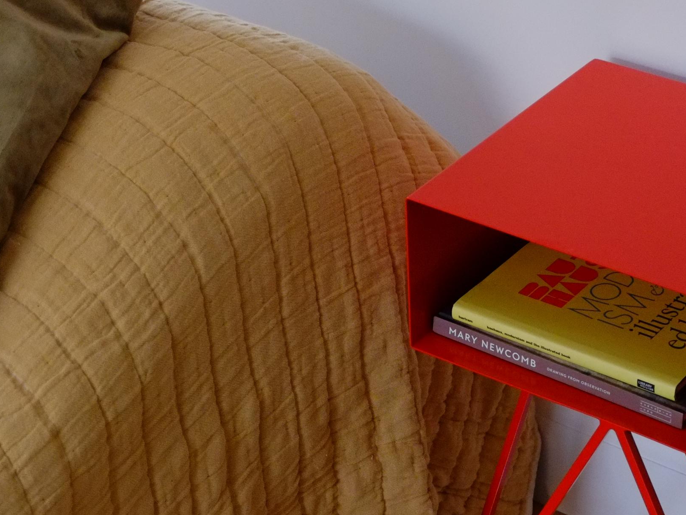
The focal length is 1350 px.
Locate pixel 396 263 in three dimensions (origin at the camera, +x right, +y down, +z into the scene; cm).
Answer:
(5, 1, 130)

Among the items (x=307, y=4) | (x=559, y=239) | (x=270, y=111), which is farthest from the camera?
(x=307, y=4)

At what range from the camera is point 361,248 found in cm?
127

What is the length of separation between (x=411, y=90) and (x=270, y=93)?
0.29 m

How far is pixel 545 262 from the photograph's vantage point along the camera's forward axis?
1.23 m

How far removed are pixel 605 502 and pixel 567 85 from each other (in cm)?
56

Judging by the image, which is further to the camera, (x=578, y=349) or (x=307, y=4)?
(x=307, y=4)

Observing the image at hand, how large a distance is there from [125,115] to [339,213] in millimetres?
216

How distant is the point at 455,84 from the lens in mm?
1454

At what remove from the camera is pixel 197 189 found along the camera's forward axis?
45.6 inches

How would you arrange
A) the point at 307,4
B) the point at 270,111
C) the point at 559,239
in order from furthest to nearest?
the point at 307,4
the point at 270,111
the point at 559,239

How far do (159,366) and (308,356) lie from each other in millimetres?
188

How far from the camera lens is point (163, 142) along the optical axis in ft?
3.86

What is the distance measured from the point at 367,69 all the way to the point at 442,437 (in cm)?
42

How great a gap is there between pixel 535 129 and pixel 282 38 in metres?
0.28

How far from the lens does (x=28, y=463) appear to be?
39.8 inches

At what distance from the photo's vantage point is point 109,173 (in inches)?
45.5

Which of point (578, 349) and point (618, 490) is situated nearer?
point (578, 349)

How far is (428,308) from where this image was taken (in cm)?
120

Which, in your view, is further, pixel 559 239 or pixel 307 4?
pixel 307 4

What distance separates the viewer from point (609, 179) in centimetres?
112

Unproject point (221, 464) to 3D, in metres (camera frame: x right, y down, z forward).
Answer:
(-0.11, 0.18, 1.19)

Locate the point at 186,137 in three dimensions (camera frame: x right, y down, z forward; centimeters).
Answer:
(-14, -10, 118)
